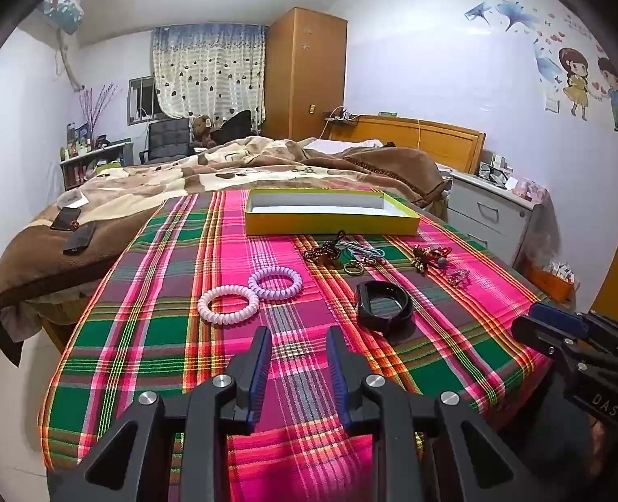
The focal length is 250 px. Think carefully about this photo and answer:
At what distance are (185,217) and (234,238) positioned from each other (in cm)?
14.6

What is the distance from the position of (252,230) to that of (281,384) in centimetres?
24.2

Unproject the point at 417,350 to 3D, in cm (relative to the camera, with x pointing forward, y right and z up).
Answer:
(17.9, 8.9, -8.0)

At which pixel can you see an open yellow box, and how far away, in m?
[330, 220], 0.361 m

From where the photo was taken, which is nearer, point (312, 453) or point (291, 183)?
point (312, 453)

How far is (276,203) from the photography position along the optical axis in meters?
0.481

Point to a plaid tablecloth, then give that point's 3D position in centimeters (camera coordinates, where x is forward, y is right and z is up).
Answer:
(150,322), at (18.1, -14.0, -6.1)

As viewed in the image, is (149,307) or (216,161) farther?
(216,161)

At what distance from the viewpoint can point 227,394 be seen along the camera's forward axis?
0.223 ft

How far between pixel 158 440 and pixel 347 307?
0.642 ft

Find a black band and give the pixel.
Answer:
[383, 305]

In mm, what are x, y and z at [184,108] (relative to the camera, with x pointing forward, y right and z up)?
(2090, -1294, 1540)

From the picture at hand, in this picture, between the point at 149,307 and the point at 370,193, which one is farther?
the point at 370,193

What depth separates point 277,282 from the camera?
25.5 cm

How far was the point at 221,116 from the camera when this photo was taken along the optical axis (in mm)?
2375

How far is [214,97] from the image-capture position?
2.217 metres

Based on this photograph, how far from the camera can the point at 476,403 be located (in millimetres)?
127

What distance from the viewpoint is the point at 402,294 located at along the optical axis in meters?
0.228

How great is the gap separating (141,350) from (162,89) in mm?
2849

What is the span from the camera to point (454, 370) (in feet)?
0.518
